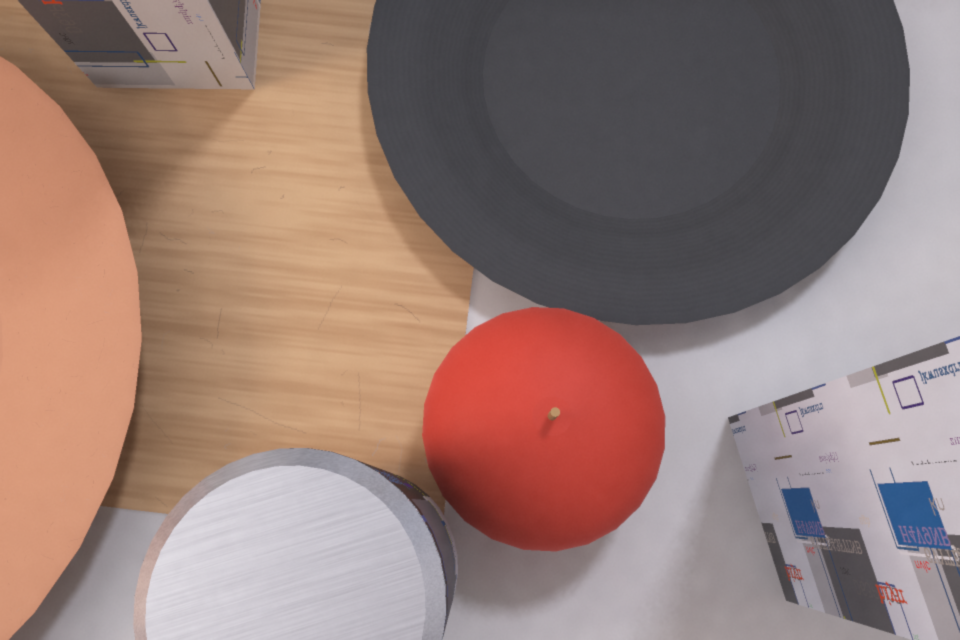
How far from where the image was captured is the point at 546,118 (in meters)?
0.33

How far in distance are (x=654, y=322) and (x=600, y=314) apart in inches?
0.74

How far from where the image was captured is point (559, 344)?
250mm

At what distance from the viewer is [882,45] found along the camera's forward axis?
0.32 metres

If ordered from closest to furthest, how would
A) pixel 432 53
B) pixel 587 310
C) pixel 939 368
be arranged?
pixel 939 368, pixel 587 310, pixel 432 53

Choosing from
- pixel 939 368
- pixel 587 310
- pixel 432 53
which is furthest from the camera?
pixel 432 53

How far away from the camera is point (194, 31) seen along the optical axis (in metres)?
0.29

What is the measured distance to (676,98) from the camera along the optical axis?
1.088 feet

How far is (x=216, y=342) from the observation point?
1.036ft

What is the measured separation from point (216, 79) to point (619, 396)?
19.6 cm

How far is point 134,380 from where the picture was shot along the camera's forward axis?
0.29 meters

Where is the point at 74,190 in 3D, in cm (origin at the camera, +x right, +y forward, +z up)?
(-14.3, 30.7, 4.6)

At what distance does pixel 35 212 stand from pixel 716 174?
24.9 centimetres

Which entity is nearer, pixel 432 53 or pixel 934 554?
pixel 934 554

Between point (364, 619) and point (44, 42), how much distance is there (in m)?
0.28

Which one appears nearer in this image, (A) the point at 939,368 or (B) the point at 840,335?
(A) the point at 939,368

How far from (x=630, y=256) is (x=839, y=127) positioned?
93 millimetres

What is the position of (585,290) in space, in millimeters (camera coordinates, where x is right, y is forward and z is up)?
(37, 304, 10)

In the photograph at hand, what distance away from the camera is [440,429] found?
0.25 meters

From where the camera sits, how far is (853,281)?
1.056 feet

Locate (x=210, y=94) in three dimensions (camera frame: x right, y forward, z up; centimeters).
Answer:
(-10.4, 33.6, 8.7)

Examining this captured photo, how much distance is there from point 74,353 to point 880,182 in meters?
0.29

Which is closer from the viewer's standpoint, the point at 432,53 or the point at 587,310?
the point at 587,310
